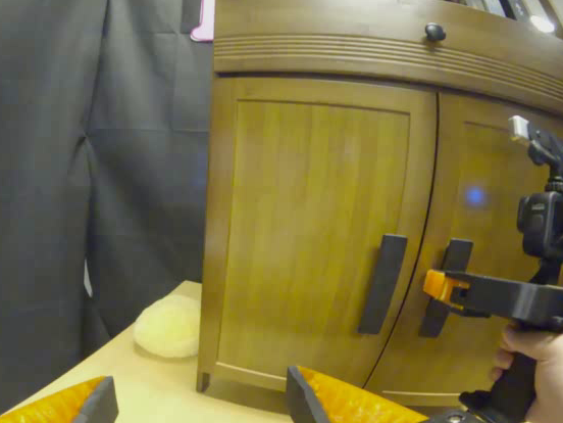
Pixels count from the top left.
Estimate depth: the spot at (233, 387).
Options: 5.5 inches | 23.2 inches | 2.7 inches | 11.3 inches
23.2 inches
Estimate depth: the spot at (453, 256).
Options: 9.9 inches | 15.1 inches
15.1 inches
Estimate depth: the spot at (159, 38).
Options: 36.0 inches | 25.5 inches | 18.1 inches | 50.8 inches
36.0 inches
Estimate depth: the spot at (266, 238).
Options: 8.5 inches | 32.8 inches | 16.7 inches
16.7 inches
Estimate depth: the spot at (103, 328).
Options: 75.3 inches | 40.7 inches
40.7 inches
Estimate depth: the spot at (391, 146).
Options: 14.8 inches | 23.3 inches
14.8 inches
